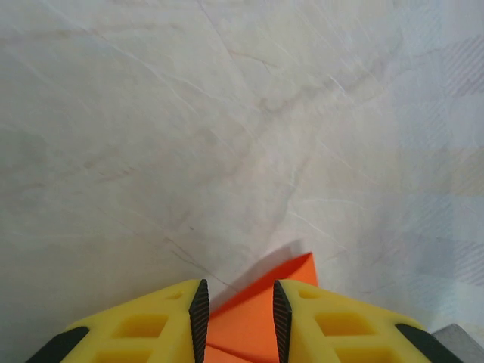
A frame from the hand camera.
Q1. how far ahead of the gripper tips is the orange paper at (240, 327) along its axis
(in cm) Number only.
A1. 0.8

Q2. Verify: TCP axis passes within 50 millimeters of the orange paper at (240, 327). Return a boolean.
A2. true

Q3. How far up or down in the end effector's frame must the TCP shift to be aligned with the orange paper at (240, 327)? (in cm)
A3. down: 2.5

